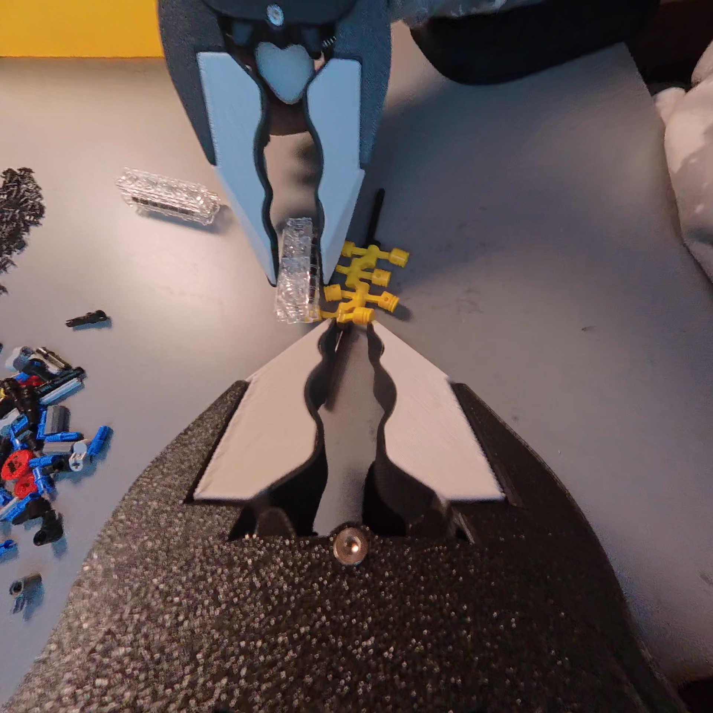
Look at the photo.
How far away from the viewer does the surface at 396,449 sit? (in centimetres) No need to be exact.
7 centimeters
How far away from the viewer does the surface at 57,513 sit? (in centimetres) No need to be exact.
16 centimeters
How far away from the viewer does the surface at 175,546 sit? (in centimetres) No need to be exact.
6 centimeters
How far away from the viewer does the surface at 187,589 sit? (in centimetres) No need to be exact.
5 centimeters
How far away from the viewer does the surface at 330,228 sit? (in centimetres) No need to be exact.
16 centimeters
